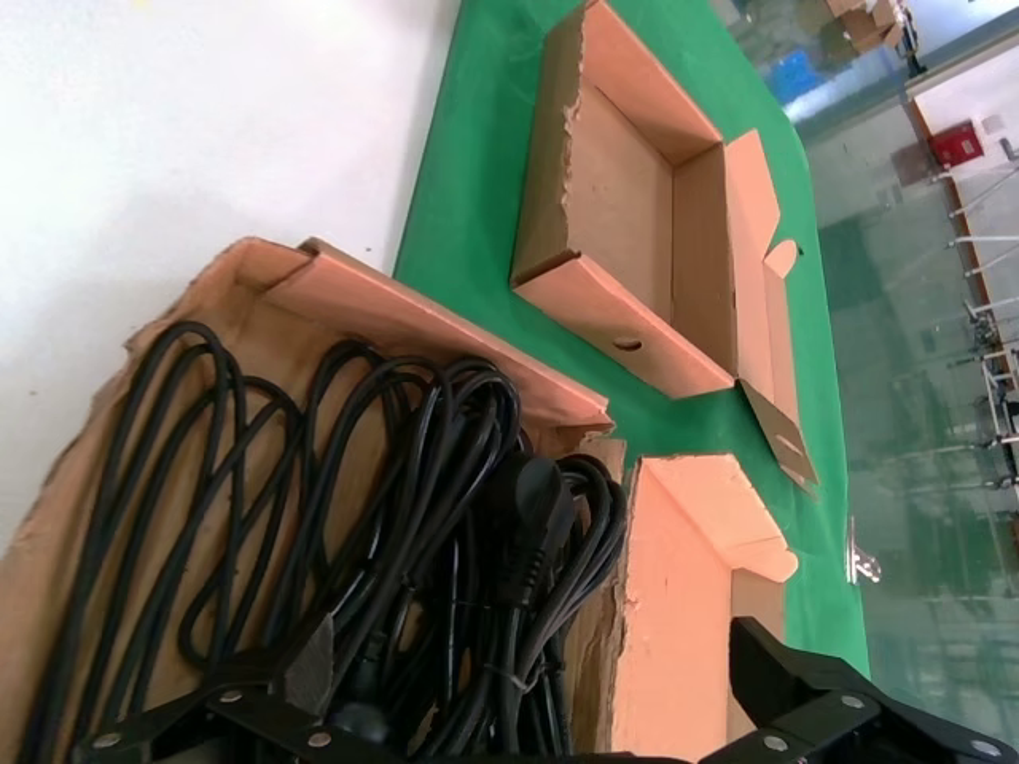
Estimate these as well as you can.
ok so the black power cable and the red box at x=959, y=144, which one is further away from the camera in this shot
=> red box
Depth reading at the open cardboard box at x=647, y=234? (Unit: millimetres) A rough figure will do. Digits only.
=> 504
